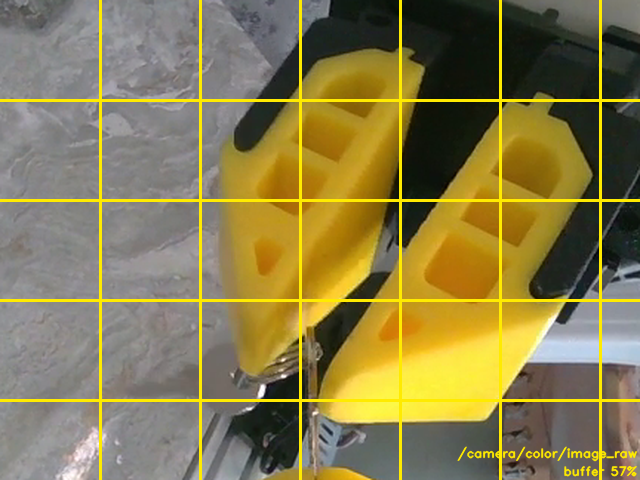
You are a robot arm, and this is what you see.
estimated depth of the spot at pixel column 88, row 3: 48 centimetres
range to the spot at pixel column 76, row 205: 41 centimetres
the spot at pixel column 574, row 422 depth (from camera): 70 centimetres
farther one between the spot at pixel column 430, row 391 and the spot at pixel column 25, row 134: The spot at pixel column 25, row 134
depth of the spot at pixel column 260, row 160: 11 centimetres
